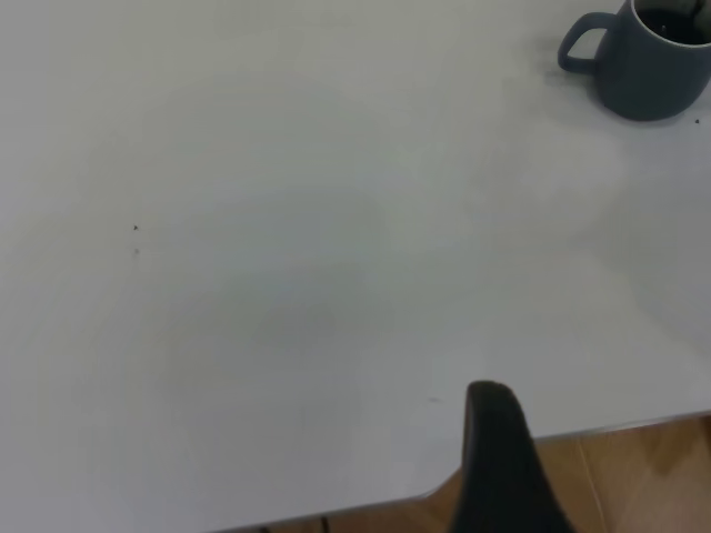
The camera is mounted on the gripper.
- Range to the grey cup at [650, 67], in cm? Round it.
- 54 centimeters
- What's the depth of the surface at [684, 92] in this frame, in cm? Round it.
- 55 centimeters
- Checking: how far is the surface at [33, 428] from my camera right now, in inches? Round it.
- 18 inches
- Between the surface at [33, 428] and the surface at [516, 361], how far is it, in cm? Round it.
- 34 centimeters
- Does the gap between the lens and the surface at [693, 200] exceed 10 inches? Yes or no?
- Yes
